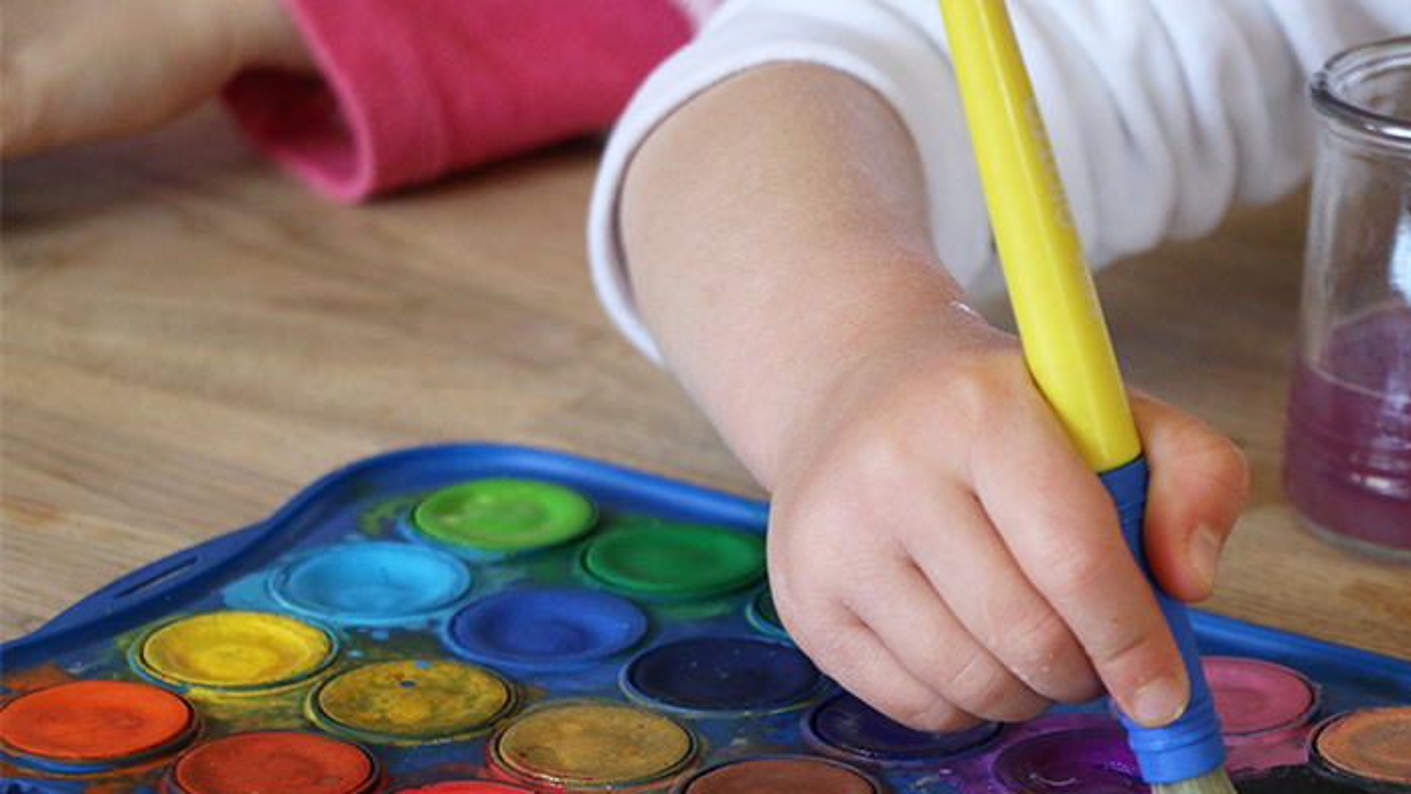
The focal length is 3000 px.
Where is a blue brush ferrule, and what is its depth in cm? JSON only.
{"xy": [1201, 718], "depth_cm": 40.7}
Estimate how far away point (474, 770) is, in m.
0.446
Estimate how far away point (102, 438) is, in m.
0.559
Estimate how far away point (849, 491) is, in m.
0.424
